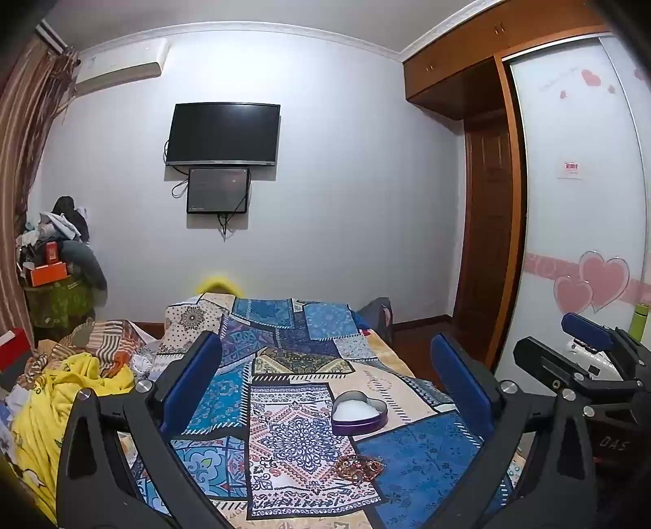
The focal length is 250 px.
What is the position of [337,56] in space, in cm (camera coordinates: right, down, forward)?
(9.0, -166.6, 151.7)

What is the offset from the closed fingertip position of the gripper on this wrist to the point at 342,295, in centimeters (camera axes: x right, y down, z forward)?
(12.4, 21.4, 175.2)

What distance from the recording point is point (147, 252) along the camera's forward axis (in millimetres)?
1370

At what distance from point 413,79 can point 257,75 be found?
1.274 meters

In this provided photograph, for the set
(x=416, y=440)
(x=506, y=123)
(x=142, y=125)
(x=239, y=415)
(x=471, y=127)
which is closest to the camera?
(x=416, y=440)

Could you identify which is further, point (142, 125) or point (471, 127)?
point (471, 127)

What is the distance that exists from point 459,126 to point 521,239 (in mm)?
1608

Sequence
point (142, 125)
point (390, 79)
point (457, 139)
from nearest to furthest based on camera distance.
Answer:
point (142, 125) < point (390, 79) < point (457, 139)

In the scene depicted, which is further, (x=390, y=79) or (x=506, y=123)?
(x=390, y=79)

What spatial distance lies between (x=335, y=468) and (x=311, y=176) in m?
1.641

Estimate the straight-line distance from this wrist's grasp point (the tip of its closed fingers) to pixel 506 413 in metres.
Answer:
0.098

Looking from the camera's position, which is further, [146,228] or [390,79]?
[390,79]

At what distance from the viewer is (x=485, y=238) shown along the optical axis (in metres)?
1.839

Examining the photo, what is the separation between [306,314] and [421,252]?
141.1 cm

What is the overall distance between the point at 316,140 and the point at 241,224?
778 millimetres

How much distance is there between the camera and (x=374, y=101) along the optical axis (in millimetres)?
1688

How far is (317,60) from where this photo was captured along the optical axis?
1481 mm

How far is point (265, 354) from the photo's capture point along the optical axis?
0.585 meters

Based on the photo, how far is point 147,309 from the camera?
1.421 m

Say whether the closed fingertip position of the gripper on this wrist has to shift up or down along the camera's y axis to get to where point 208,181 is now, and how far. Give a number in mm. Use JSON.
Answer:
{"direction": "up", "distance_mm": 535}

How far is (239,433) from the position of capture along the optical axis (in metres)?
0.317

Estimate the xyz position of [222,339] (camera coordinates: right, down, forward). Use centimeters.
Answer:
(-31.7, 23.8, 69.6)

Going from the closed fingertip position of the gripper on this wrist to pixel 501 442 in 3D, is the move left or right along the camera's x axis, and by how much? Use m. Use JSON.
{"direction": "right", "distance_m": 0.049}

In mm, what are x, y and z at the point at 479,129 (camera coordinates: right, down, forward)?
(1417, -1221, 1744)

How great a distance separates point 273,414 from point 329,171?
158.3 cm

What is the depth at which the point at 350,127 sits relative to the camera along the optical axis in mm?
1670

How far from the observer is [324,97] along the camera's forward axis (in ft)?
5.135
